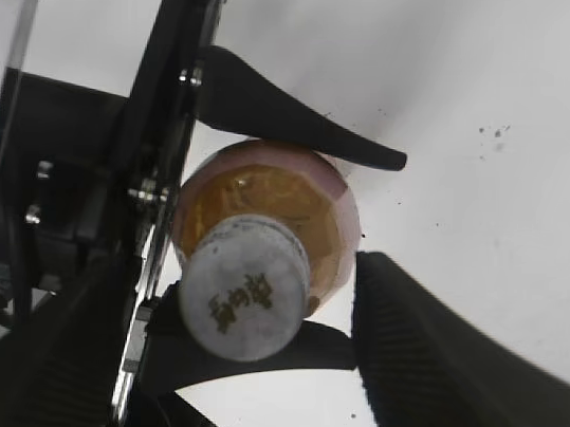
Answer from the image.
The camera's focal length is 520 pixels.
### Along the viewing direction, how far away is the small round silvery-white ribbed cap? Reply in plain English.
I'd estimate 11.3 cm.

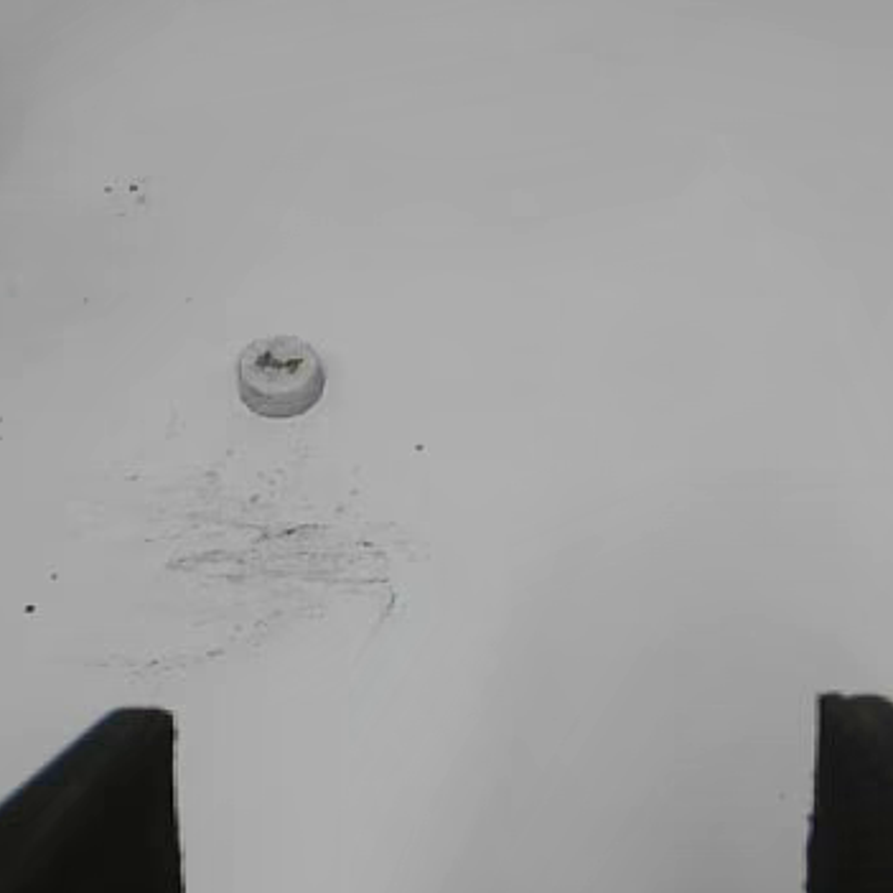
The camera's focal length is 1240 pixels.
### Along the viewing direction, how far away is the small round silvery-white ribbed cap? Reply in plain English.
I'd estimate 44.6 cm.

